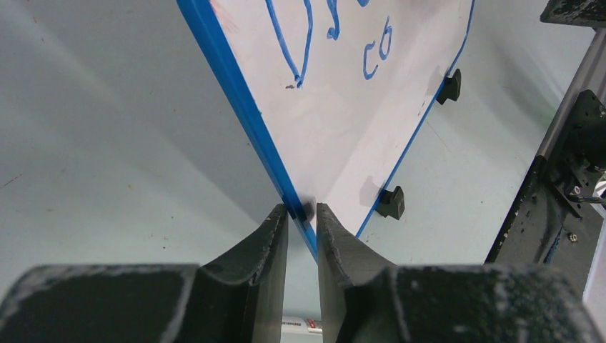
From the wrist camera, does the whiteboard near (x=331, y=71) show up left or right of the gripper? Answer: right
